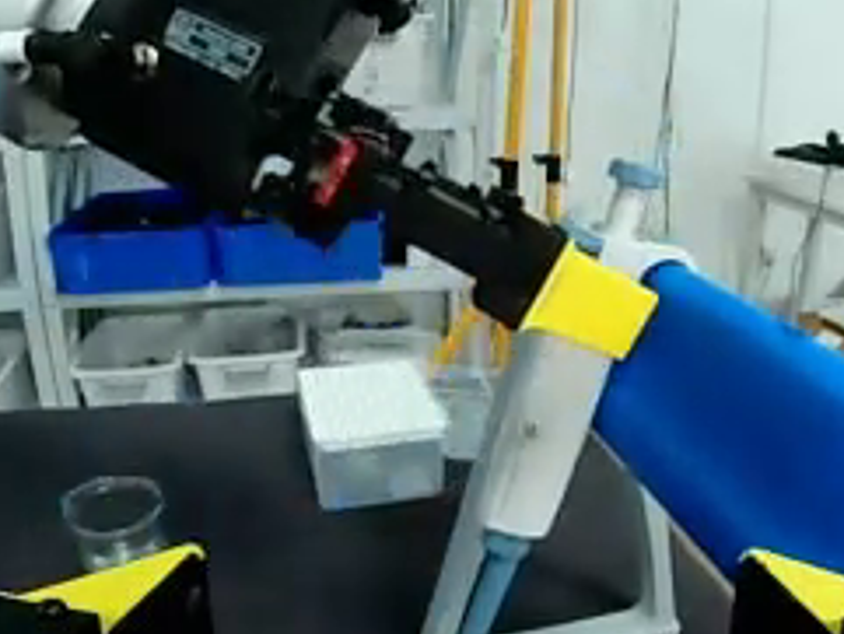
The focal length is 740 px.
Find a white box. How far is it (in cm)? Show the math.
Position in the image: (372, 418)
Endpoints: (311, 441), (447, 424)
Size in the image = sqrt((447 - 311)^2 + (441 - 424)^2) = 137 px
Actual size ≈ 10.4 cm
Depth = focal length * actual size / size in the image = 740 * 10.4 / 137 = 56.2 cm
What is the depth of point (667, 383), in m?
0.236
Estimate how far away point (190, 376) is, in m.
1.903
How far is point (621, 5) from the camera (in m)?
2.378
